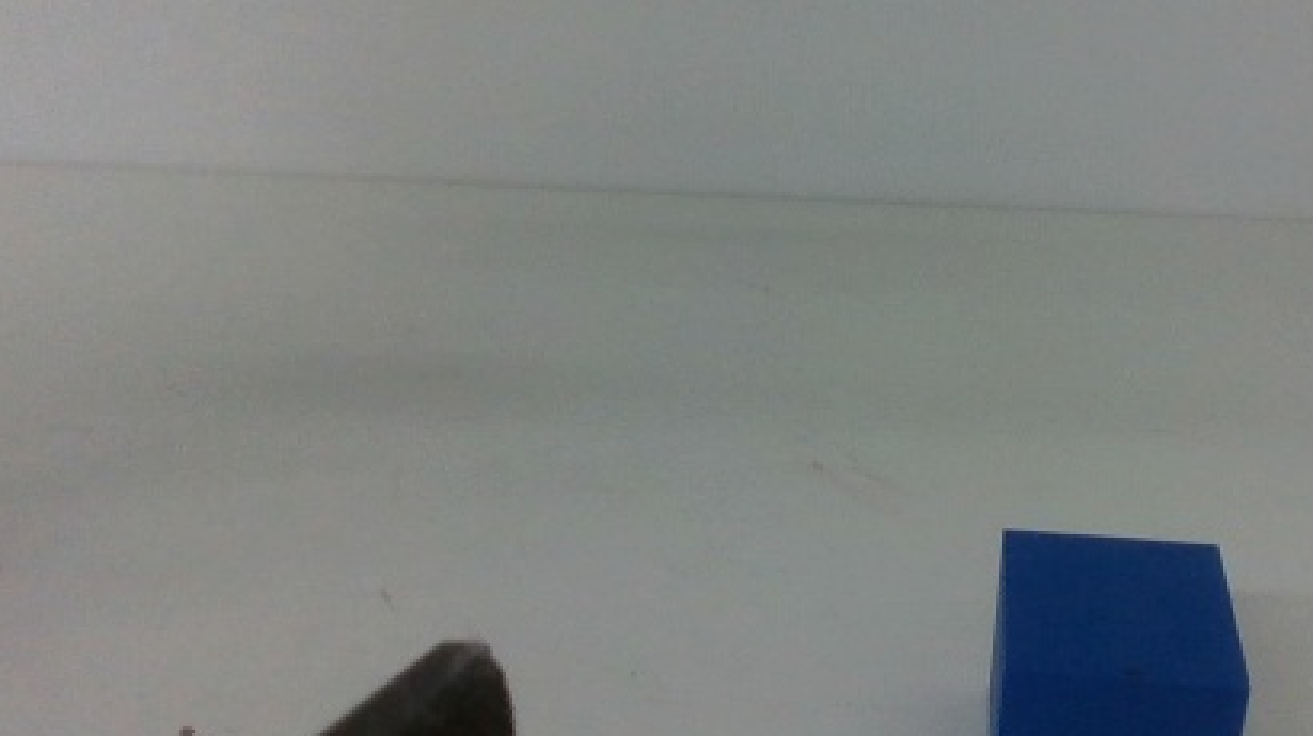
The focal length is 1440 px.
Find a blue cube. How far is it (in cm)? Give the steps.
Pixel: (1116, 654)
Opposite edges: (990, 686), (1242, 706)
Apparent span = sqrt((1242 - 990)^2 + (706 - 686)^2) = 253 px
True span ≈ 4.9 cm
Distance from the camera = focal length * true span / apparent span = 1440 * 4.9 / 253 = 27.9 cm
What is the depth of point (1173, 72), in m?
0.623
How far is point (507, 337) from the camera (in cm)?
51.9
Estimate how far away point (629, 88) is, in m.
0.631
